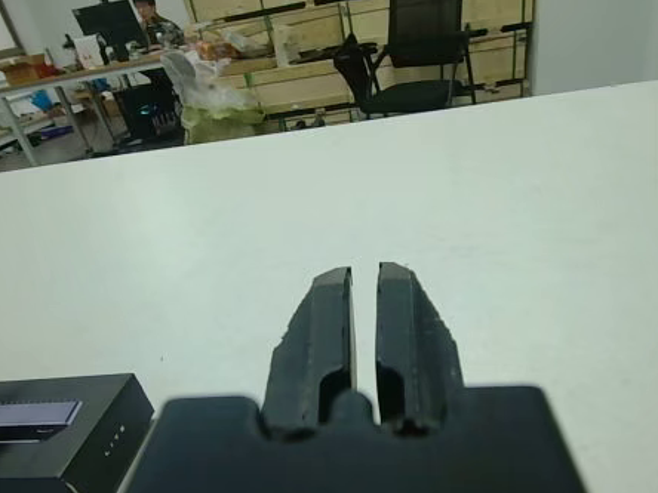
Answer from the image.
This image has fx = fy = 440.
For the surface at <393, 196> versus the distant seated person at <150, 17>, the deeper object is the distant seated person at <150, 17>.
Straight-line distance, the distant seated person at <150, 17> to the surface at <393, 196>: 408 cm.
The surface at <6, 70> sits 351 cm from the camera.
